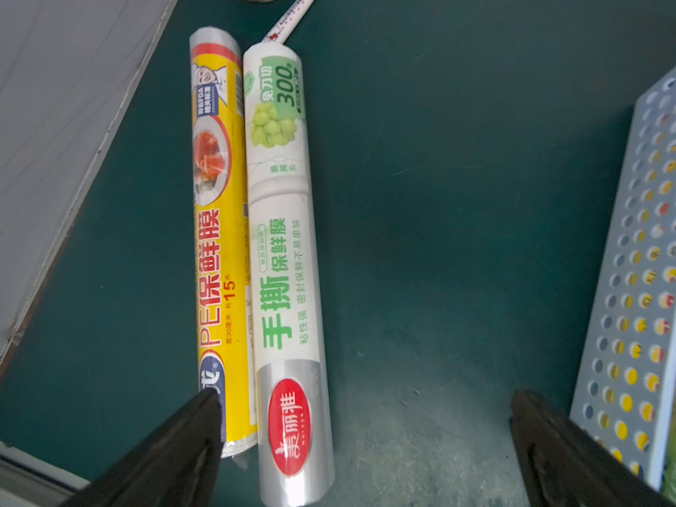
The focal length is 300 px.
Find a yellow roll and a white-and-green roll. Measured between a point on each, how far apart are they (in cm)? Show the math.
Yellow roll: at (217, 238), depth: about 21.3 cm
White-and-green roll: at (282, 256), depth: about 19.9 cm
Difference in the image plane: about 5.1 cm
Depth difference = 21.3 - 19.9 = 1.4 cm
Total distance = sqrt(difference in the image plane^2 + depth difference^2) = sqrt(5.1^2 + 1.4^2) = 5.3 cm
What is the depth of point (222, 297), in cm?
20.7
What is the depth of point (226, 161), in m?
0.226
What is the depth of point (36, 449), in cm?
23.0
